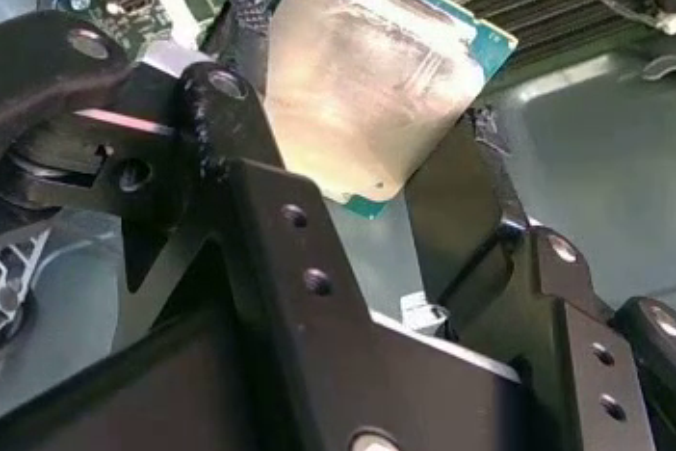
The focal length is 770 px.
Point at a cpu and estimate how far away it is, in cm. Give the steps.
Pixel: (378, 89)
Endpoints: (268, 30), (446, 130)
Span in the image = sqrt((446 - 268)**2 + (130 - 30)**2) = 204 px
Actual span ~ 4.0 cm
Distance = focal length * actual span / span in the image = 770 * 4.0 / 204 = 15.1 cm
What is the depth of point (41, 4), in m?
0.290
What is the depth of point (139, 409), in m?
0.064
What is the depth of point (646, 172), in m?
0.276
